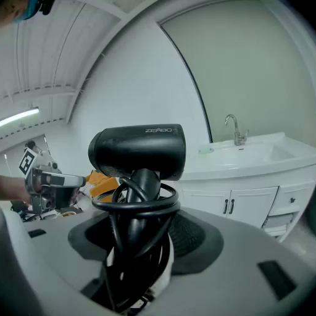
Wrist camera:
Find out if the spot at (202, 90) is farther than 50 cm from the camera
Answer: Yes.
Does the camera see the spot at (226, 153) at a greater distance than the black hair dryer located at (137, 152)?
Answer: Yes.
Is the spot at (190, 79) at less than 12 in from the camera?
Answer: No.
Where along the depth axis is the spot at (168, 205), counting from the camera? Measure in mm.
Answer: The camera is 79 mm from the spot at (168, 205).
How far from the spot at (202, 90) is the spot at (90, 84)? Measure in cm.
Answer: Approximately 203.9 cm.
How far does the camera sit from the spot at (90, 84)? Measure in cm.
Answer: About 129.0 cm from the camera.
